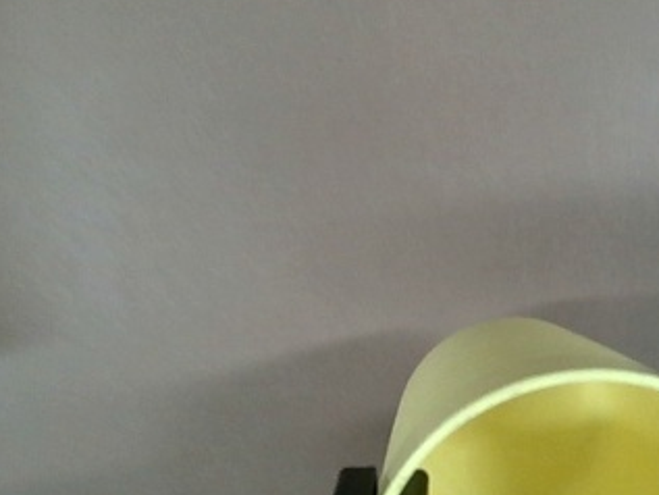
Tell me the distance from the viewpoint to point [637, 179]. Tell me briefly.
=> It's 9.7 inches away.
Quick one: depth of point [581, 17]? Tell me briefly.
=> About 9.7 inches.
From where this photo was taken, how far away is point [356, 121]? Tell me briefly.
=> Somewhere near 9.8 inches.
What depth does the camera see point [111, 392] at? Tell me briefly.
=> It's about 10.0 inches away.
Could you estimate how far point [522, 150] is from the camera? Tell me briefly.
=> Looks like 9.7 inches.
